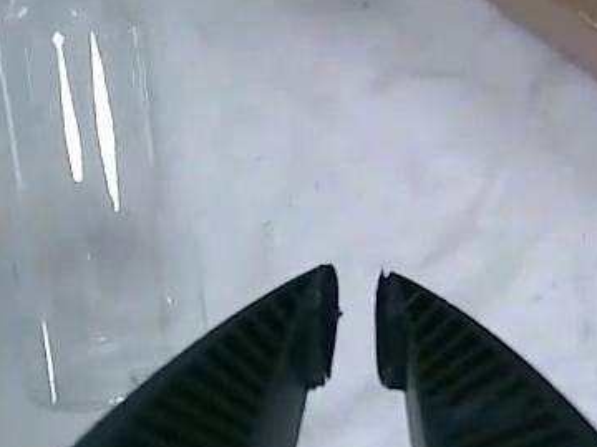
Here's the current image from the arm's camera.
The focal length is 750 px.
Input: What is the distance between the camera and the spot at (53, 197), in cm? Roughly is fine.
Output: About 20 centimetres
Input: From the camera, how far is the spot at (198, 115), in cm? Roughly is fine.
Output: About 19 centimetres
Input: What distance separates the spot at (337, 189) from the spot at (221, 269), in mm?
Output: About 36 millimetres
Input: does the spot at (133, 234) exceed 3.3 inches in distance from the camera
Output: Yep
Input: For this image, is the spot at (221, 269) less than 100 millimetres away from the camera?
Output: Nope
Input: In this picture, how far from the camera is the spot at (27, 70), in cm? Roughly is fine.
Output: About 19 centimetres
